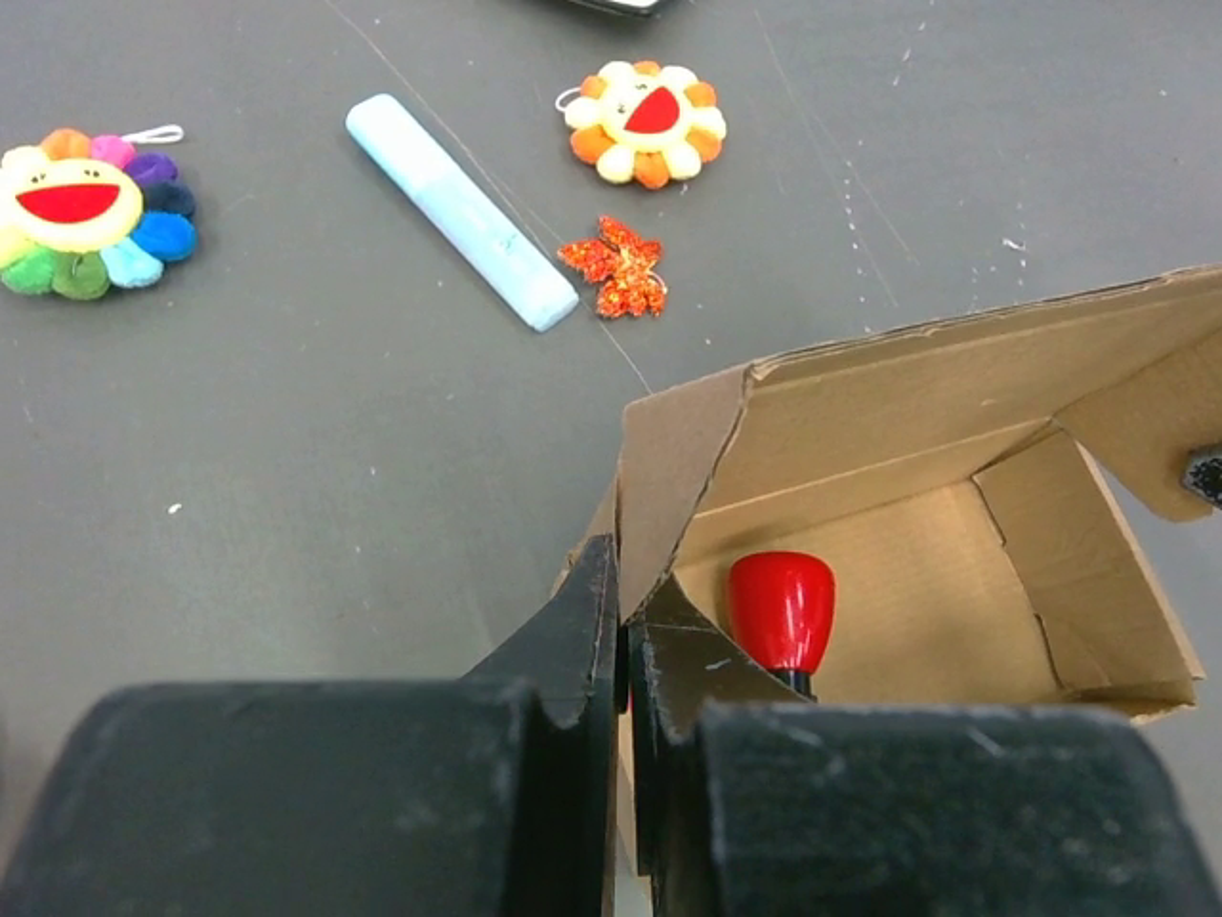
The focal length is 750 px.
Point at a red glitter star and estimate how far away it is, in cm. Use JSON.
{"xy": [621, 258], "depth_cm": 29.9}
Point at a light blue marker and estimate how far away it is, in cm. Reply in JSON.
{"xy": [516, 268], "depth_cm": 28.2}
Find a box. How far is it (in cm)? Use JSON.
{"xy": [978, 482], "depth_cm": 28.9}
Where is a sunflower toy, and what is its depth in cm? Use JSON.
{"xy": [96, 211], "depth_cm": 25.5}
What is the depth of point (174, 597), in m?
0.23
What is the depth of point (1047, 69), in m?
0.41
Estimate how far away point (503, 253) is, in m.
0.28
